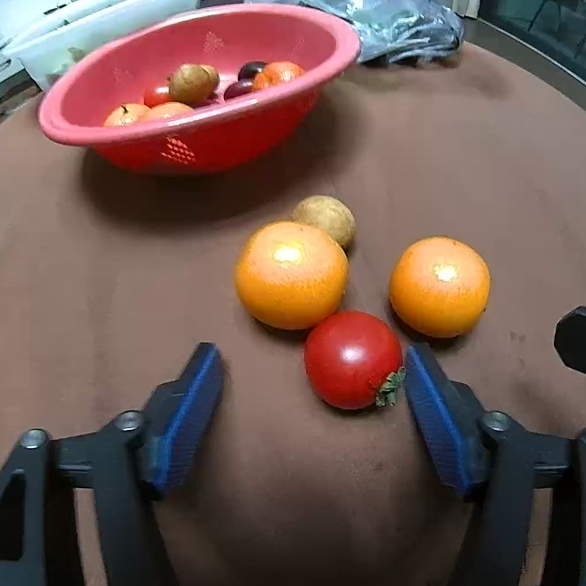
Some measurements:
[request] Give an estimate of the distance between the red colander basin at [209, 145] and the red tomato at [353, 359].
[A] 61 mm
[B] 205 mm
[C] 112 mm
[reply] C
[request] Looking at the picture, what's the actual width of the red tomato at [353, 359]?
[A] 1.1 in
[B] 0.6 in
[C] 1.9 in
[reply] A
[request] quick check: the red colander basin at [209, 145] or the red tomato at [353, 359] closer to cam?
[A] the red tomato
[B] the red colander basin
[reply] A
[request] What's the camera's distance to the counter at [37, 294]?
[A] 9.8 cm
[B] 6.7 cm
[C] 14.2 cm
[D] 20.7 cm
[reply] C
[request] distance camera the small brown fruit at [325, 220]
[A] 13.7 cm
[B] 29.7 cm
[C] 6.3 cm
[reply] A
